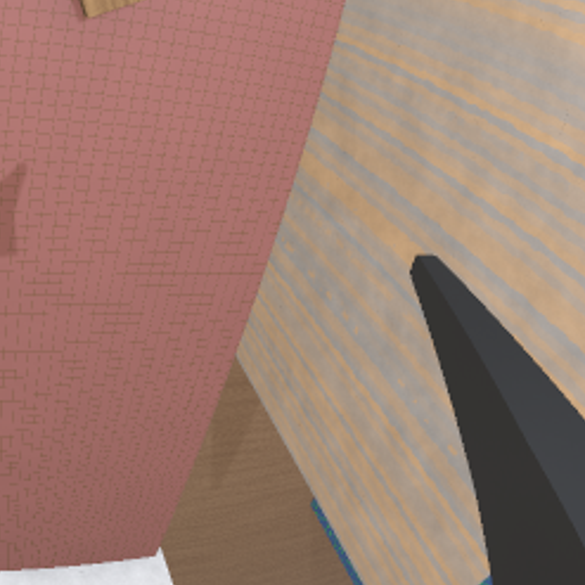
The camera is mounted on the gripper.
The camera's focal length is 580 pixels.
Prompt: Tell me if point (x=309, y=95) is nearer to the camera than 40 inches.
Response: Yep

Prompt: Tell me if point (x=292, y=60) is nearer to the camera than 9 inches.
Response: Nope

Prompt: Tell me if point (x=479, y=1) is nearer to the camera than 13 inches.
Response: Nope

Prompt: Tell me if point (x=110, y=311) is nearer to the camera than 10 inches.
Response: Nope

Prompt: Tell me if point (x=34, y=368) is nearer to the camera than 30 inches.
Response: Yep

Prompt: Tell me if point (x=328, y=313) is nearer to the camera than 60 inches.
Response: Yep

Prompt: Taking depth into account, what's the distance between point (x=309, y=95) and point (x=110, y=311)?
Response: 9.7 inches

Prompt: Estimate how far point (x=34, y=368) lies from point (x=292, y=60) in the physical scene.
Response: 13.5 inches

